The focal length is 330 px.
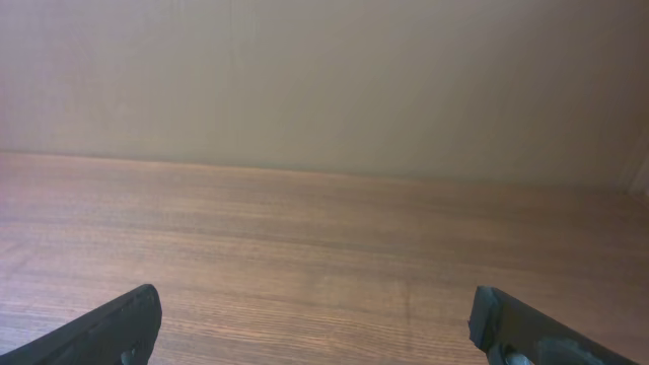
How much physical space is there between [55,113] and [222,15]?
410mm

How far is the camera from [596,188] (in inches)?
23.68

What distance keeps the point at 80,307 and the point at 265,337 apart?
0.189 metres

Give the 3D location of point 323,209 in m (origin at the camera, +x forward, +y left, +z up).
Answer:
(0.509, -0.004, -0.043)

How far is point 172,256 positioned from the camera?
0.398m

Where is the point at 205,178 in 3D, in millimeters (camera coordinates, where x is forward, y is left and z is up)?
(596, 210, 5)

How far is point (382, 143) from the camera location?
610mm

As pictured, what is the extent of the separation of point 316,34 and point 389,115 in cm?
18.5

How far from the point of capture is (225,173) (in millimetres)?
617

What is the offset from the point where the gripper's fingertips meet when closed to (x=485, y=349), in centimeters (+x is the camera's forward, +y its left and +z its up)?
(-0.4, -4.6, -1.2)

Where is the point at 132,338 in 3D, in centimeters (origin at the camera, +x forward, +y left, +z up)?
(8.0, 4.7, -3.9)

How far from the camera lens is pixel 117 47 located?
1.915 feet

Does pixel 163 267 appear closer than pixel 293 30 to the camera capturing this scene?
Yes

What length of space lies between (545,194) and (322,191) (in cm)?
39.2

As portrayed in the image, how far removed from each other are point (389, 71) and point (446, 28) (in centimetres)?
10.6

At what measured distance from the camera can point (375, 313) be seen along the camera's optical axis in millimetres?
327

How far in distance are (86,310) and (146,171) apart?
1.135ft

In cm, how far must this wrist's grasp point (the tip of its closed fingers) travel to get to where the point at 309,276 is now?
28.8

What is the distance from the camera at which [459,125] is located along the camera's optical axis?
1.904 ft

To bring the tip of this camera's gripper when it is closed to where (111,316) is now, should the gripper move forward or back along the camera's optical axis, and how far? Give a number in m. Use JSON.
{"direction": "back", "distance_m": 0.022}

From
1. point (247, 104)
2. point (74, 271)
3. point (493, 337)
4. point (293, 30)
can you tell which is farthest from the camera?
point (247, 104)

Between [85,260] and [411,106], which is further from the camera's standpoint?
[411,106]

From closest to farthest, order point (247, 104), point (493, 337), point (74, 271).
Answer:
1. point (493, 337)
2. point (74, 271)
3. point (247, 104)

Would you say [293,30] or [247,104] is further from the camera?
[247,104]

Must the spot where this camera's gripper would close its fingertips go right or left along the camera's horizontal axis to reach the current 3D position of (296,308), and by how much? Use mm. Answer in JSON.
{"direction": "left", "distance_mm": 24}

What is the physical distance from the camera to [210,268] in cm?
38.1

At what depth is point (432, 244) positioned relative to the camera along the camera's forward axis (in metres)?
0.433
